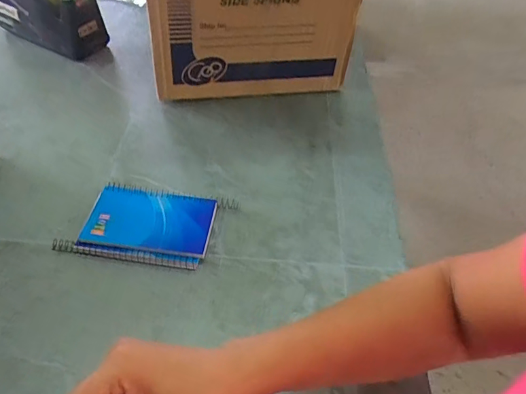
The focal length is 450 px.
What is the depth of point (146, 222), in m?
0.476
